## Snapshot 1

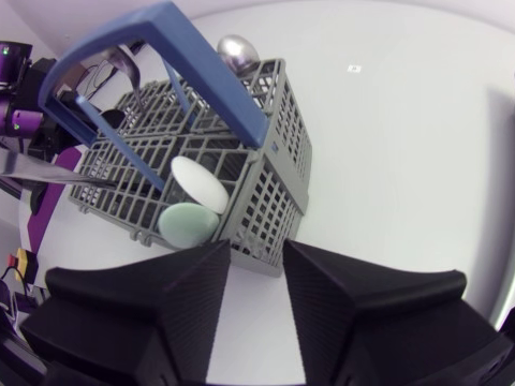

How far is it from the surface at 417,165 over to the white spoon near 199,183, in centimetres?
20.8 cm
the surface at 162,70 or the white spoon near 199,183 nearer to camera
the white spoon near 199,183
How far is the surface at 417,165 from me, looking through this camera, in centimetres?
20.3 cm
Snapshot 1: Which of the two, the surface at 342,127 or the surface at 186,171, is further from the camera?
the surface at 342,127
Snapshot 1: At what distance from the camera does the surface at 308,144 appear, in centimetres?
23.6 cm
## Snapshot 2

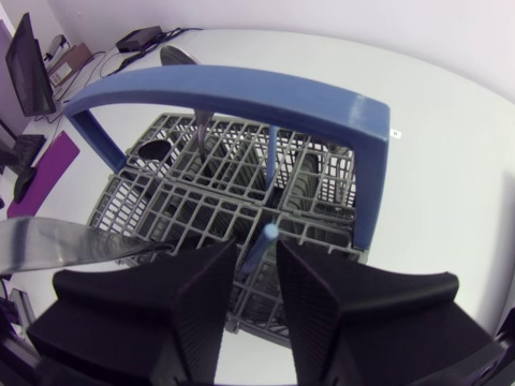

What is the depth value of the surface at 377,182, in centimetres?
7.5 cm
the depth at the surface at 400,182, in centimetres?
26.5 cm
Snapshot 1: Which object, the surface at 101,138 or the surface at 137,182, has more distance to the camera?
the surface at 101,138
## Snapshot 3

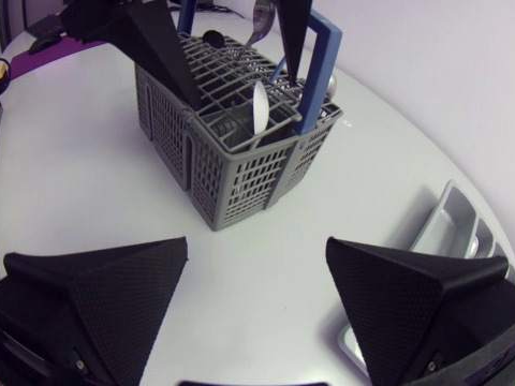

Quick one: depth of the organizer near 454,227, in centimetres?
34.4 cm
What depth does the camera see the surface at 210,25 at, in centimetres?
68.2 cm
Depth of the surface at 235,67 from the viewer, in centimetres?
23.6 cm
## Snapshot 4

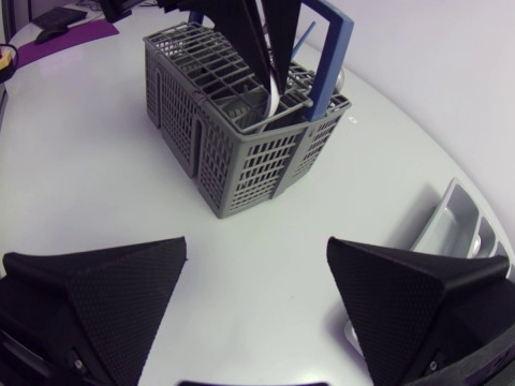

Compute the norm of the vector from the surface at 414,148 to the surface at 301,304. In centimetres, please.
45.0 cm
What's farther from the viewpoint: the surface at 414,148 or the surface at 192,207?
the surface at 414,148
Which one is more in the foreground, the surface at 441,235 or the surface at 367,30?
the surface at 441,235
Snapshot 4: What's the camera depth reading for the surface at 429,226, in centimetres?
25.3 cm
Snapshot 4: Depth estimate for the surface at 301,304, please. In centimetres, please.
21.9 cm
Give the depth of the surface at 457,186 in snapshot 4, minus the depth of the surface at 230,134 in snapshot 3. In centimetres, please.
15.3 cm
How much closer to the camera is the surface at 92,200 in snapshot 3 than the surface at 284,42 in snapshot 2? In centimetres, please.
27.0 cm
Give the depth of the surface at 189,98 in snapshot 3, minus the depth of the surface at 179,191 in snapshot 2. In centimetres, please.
-4.6 cm
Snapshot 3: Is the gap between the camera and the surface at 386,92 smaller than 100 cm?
yes
